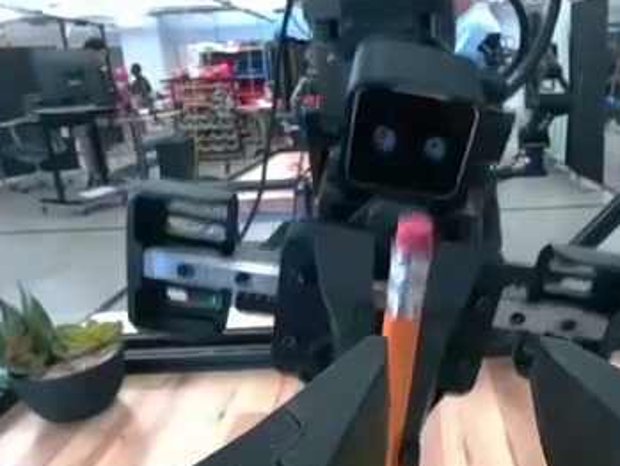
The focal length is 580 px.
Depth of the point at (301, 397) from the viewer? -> Roughly 0.078 m
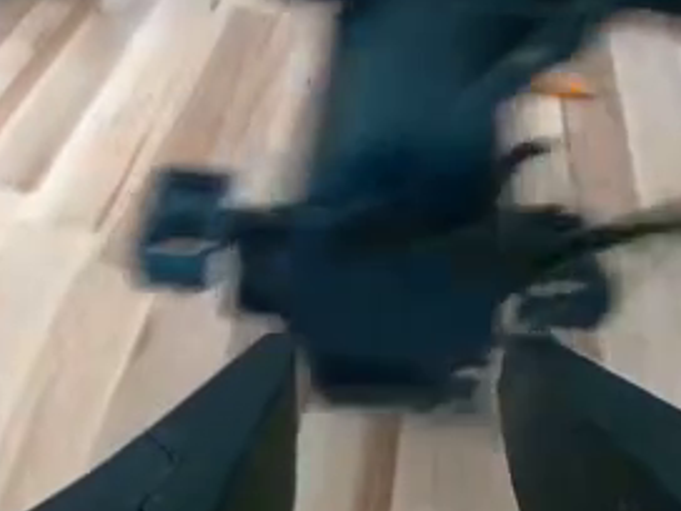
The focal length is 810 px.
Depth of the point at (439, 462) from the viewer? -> Roughly 0.371 m
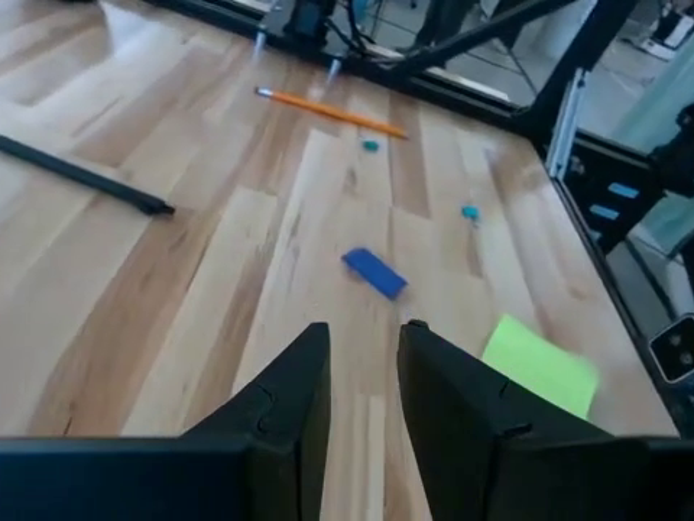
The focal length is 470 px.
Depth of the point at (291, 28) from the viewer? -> Roughly 0.645 m
